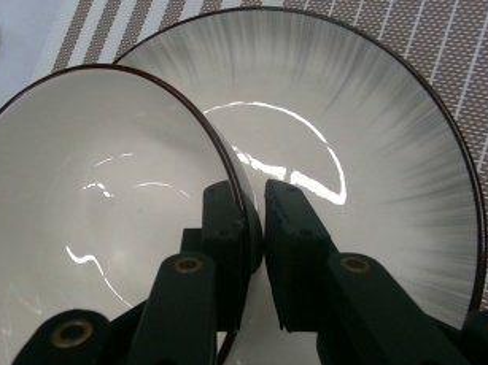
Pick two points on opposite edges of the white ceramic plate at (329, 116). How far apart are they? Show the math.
Actual size ≈ 14.4 cm
Opposite edges: (169, 28), (483, 229)
Size in the image = √((483 − 169)² + (229 − 28)²) = 373 px
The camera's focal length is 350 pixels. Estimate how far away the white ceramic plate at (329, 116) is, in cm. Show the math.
Distance from the camera = focal length × actual size / size in the image = 350 × 14.4 / 373 = 13.5 cm
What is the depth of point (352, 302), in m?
0.061
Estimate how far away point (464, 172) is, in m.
0.108
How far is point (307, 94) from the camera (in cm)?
15.1
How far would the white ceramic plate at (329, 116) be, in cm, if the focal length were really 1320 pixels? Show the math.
Distance from the camera = focal length × actual size / size in the image = 1320 × 14.4 / 373 = 51.0 cm
